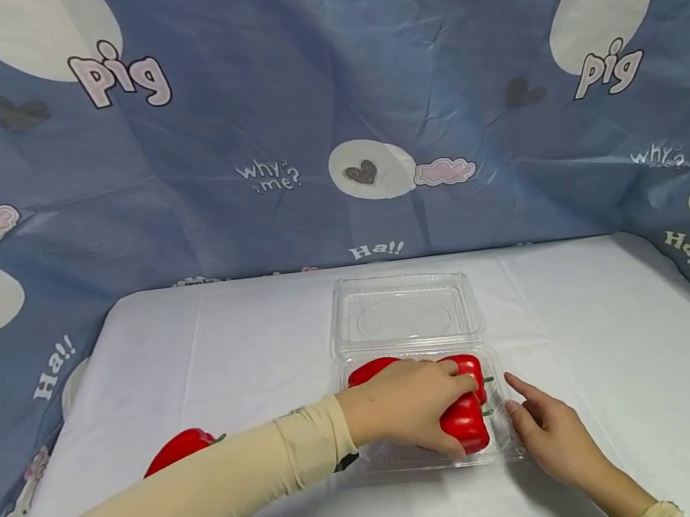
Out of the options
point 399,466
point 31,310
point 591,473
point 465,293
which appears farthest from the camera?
point 465,293

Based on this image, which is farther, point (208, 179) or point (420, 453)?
point (208, 179)

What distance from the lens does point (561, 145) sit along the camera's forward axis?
61.0cm

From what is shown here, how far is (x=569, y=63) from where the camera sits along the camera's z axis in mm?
499

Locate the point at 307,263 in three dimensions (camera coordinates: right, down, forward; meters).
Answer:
(-0.065, 0.009, 0.775)

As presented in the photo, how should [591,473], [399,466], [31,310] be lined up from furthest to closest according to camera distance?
1. [31,310]
2. [399,466]
3. [591,473]

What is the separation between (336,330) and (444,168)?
1.050ft

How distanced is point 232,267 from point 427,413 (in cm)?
49.3

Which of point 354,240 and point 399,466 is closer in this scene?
point 399,466

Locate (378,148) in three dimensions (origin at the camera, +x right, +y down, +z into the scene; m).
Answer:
(0.045, -0.162, 0.555)

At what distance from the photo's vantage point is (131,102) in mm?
521

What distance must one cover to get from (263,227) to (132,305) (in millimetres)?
272

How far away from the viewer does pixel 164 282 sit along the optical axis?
0.773m

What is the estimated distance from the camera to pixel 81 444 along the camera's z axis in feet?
1.898

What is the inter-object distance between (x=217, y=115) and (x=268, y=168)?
0.323 ft

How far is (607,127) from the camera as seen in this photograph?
1.930 ft

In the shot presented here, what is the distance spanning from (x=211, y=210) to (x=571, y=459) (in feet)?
1.905

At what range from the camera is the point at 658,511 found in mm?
356

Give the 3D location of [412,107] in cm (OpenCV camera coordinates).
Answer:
(8.2, -20.4, 50.3)

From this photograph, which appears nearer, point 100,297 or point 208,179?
point 208,179

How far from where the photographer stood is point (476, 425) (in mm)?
452

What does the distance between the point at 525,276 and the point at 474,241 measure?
11.6 cm

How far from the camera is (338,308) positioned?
0.708m
